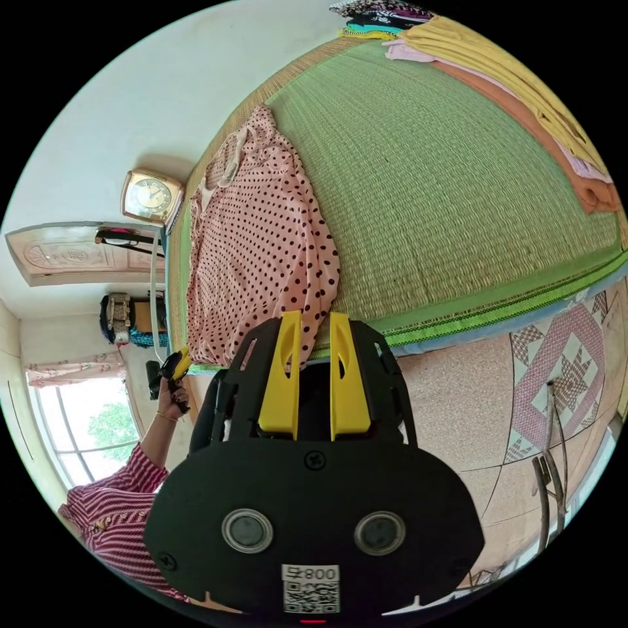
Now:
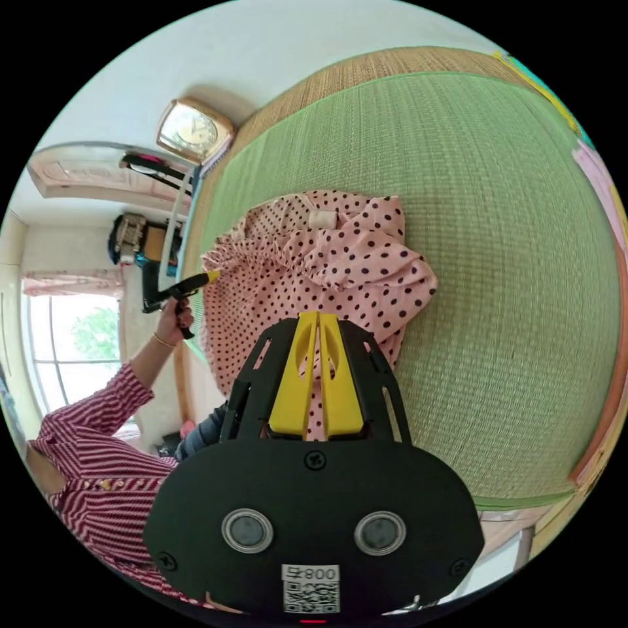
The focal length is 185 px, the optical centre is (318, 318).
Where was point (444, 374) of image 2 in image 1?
[344, 204]
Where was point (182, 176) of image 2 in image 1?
[151, 240]
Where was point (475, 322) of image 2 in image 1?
[346, 166]
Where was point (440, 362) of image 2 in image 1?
[337, 200]
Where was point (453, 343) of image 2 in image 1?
[339, 185]
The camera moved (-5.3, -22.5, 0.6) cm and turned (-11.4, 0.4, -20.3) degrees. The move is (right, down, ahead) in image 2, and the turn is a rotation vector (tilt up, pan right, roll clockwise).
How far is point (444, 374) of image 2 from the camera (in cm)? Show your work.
Match in image 1: (344, 204)
Lens distortion: too large to triangulate
Depth by eye ≈ 17.3 cm
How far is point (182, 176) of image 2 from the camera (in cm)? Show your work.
Match in image 1: (151, 240)
Lens distortion: too large to triangulate
Depth by eye ≈ 77.3 cm
